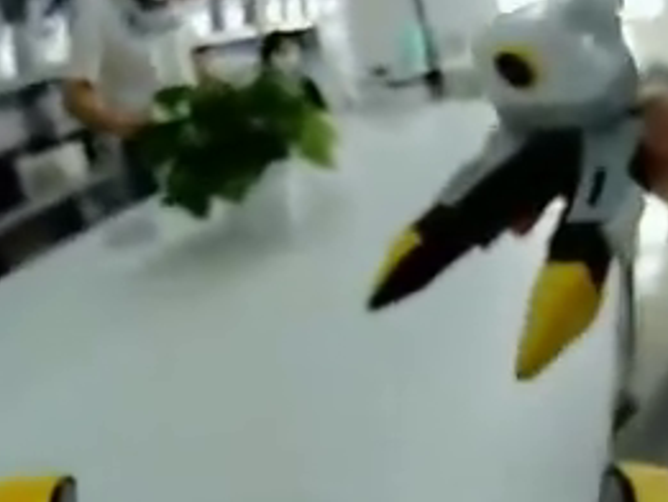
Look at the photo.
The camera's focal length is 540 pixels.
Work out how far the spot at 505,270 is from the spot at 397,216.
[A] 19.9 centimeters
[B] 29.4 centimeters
[B]

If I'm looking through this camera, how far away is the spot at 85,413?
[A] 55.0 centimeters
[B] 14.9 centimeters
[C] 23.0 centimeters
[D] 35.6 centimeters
[A]

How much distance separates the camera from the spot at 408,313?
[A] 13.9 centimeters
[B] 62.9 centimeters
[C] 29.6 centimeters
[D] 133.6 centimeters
[B]

